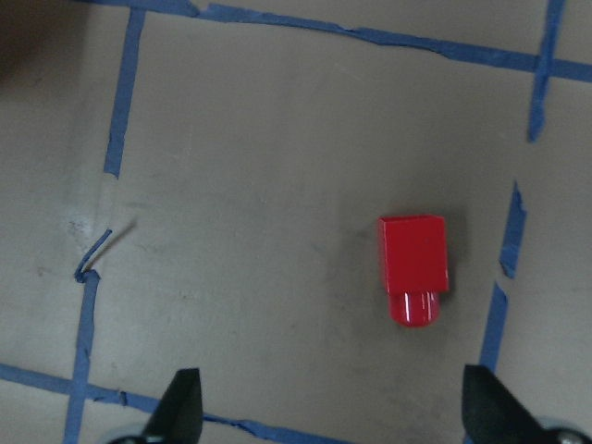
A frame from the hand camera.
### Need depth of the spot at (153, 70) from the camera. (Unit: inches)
around 10.0in

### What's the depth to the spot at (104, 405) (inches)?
around 10.5in

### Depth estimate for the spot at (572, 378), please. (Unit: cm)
around 24.6cm

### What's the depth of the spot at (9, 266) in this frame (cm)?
around 26.7cm

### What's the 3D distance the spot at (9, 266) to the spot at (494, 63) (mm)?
around 316mm

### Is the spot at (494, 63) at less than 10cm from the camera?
nope

